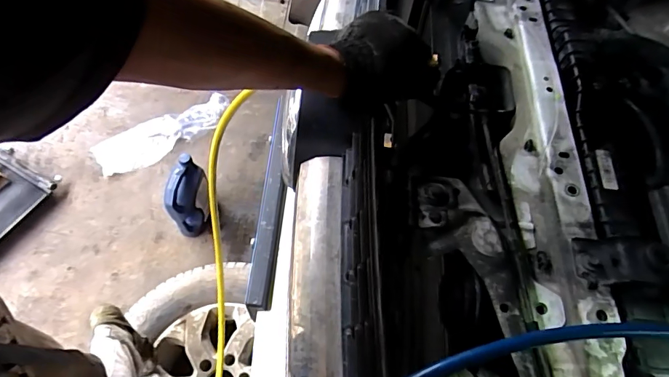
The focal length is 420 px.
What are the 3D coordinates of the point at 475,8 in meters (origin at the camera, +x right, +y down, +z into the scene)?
(0.177, -0.226, 0.528)

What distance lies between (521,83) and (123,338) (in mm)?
984

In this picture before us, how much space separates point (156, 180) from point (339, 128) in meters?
1.310

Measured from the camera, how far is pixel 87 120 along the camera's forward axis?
5.248 feet

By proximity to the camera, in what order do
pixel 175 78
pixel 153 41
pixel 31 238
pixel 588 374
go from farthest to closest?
1. pixel 31 238
2. pixel 588 374
3. pixel 175 78
4. pixel 153 41

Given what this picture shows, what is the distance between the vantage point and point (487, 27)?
505mm

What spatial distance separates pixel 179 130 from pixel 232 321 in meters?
0.809

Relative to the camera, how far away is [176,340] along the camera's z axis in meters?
1.153

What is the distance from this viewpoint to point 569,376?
0.338 metres

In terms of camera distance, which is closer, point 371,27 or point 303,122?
point 371,27

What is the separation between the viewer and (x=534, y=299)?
1.213 feet

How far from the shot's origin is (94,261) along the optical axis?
4.584 ft

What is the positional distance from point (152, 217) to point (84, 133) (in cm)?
43.6

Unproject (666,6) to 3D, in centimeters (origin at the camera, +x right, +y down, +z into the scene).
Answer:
(46.7, -25.6, 59.1)

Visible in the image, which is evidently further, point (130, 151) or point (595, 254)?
point (130, 151)

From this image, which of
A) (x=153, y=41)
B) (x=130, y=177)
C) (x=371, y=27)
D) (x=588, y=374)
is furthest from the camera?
(x=130, y=177)

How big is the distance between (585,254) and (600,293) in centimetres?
3.5

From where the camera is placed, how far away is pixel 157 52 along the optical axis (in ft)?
0.860

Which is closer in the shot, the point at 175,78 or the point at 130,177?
the point at 175,78

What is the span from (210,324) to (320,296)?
35.09 inches

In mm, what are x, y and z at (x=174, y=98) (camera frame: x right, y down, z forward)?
(-658, -370, 1732)

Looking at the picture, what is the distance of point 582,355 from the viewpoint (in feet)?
1.128

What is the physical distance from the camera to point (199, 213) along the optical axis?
56.82 inches
